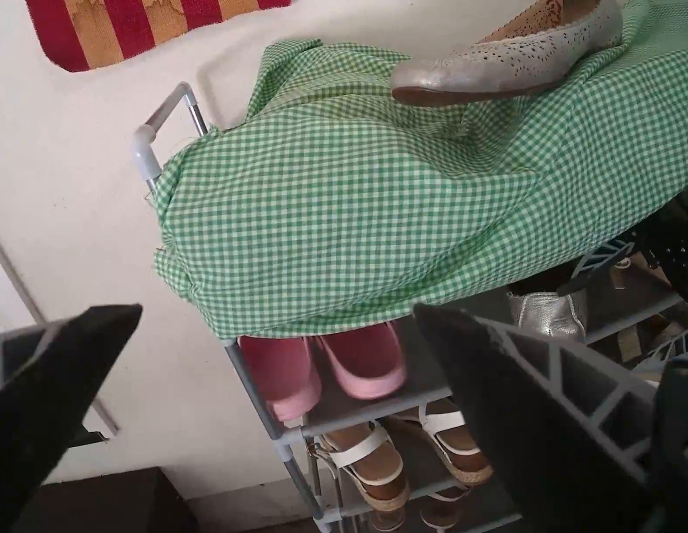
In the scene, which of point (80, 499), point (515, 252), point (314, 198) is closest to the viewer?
point (314, 198)

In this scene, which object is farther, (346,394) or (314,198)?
(346,394)

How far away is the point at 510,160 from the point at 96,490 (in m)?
1.033

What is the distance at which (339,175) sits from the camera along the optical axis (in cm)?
28.4

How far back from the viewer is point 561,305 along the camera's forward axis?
41.4 centimetres

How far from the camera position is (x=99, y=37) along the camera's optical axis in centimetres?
47.2

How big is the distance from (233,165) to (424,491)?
47.9cm

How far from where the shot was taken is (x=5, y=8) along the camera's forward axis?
43.7 centimetres

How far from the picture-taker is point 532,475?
0.079 m

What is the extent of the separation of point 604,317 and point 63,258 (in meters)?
0.761

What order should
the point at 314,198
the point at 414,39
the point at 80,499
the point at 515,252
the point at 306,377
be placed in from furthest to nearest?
the point at 80,499 > the point at 414,39 > the point at 306,377 > the point at 515,252 > the point at 314,198

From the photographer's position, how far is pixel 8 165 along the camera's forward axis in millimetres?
541

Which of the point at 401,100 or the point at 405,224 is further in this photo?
the point at 401,100

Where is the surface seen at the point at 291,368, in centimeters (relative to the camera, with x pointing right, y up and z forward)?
(-5.6, -11.5, 48.3)

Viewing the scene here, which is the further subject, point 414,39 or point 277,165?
point 414,39

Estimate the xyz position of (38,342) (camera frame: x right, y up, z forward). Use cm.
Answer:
(-6.1, -1.7, 7.8)

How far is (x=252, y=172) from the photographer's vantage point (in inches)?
11.27

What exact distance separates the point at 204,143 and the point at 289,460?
0.356 meters

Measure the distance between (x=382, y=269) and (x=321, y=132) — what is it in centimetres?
10.5

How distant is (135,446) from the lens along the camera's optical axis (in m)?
0.862

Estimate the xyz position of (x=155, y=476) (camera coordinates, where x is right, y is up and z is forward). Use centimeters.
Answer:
(-39.2, -46.0, 88.0)

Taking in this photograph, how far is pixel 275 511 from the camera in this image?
1060 mm

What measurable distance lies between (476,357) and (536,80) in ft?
0.890
